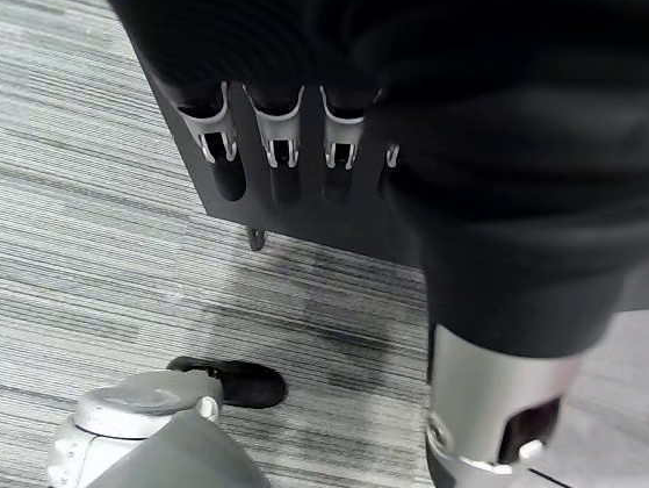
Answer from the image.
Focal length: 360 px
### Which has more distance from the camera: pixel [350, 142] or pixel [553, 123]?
Looks like pixel [350, 142].

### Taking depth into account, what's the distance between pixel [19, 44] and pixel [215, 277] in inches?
21.1 inches or so.

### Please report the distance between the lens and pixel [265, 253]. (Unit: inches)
Roughly 25.7 inches from the viewpoint.

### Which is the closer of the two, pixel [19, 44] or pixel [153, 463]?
Pixel [153, 463].

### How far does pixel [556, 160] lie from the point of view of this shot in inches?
Roughly 1.9 inches.

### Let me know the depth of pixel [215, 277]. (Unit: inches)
The depth is 24.8 inches.

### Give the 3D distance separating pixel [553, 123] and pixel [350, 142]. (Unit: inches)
About 4.5 inches.

